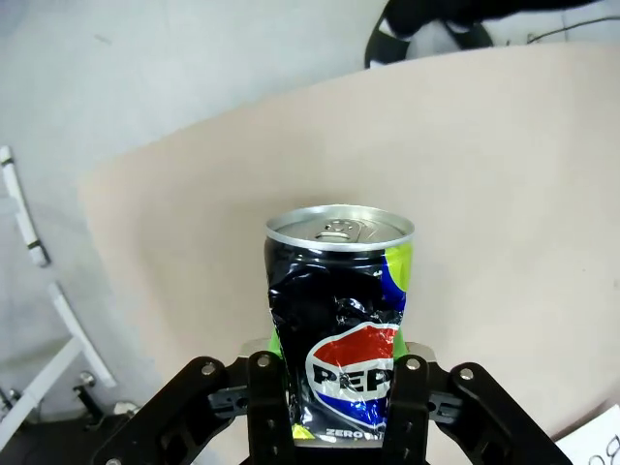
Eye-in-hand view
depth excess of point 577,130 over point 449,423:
0.058 m
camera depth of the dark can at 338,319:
0.105 m
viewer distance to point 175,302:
0.183 m
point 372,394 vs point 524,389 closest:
point 372,394
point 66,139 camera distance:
0.931 m
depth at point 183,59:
0.883 m
